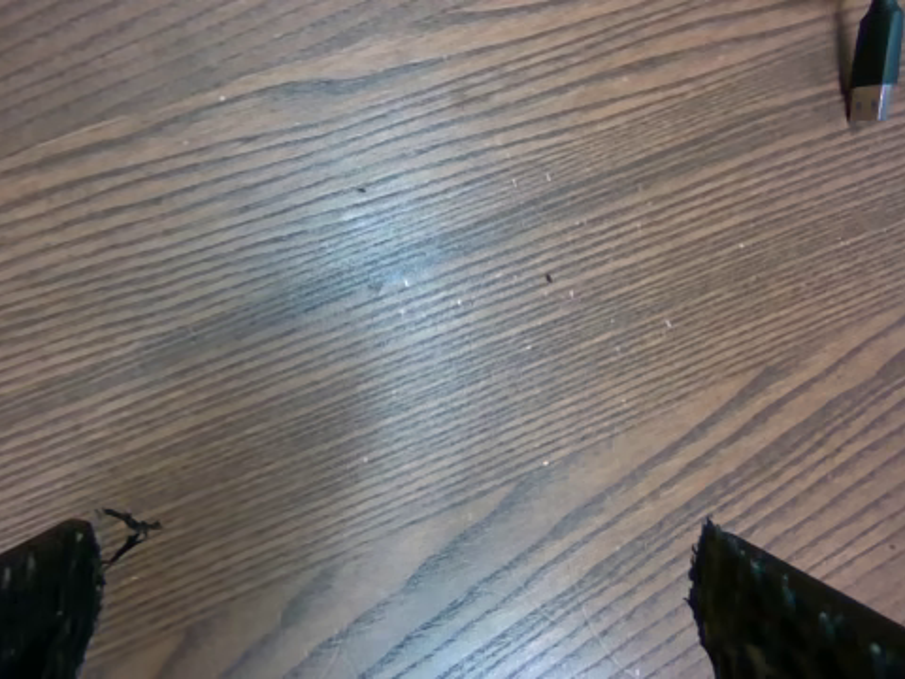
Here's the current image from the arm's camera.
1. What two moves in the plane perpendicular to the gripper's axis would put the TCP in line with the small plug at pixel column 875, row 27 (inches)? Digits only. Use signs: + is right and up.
6.9, 3.0
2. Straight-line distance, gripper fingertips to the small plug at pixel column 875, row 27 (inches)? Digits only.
10.5
